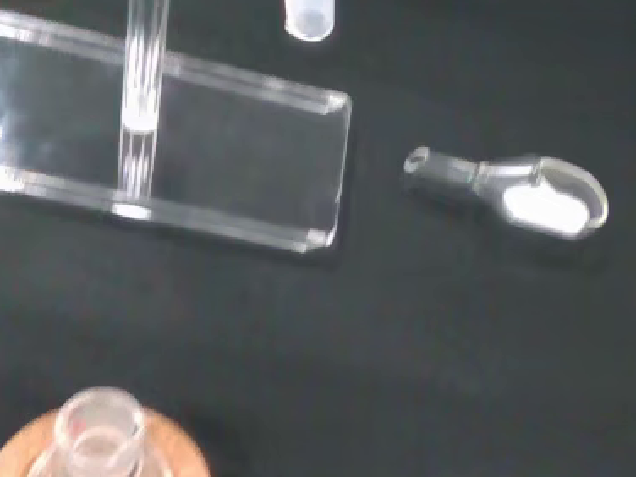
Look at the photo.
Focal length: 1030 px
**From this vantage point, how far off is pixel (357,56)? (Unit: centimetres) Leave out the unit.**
56.8

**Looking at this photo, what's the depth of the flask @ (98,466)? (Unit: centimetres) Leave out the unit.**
32.3

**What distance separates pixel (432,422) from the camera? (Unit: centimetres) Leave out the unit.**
44.7

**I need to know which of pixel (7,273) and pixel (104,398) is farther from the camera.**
pixel (7,273)

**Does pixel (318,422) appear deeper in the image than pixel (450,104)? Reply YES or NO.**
NO.

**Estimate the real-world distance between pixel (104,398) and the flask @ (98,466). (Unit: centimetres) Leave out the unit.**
2.1

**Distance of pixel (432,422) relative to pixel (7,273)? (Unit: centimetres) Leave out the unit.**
19.1

